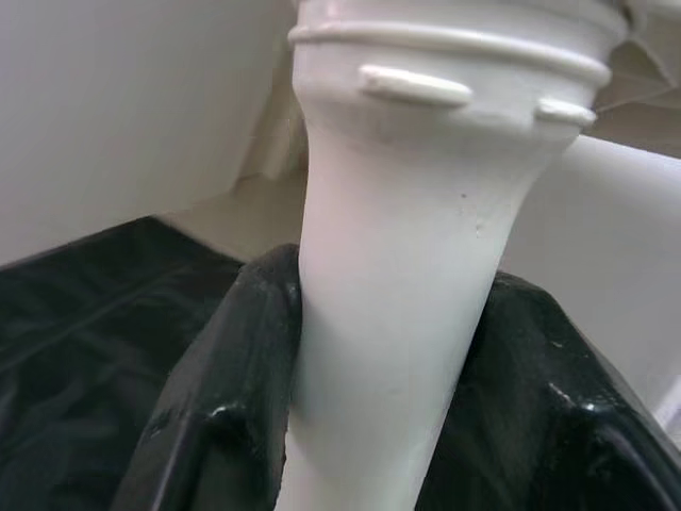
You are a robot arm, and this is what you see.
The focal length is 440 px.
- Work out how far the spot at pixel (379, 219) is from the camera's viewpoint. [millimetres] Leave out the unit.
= 62
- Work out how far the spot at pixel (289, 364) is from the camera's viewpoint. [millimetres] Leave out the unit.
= 74
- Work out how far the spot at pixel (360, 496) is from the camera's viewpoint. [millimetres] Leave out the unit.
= 83
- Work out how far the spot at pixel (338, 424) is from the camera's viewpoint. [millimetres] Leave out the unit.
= 78
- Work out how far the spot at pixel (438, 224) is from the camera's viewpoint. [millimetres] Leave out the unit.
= 61
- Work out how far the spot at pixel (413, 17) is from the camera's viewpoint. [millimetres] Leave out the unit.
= 54
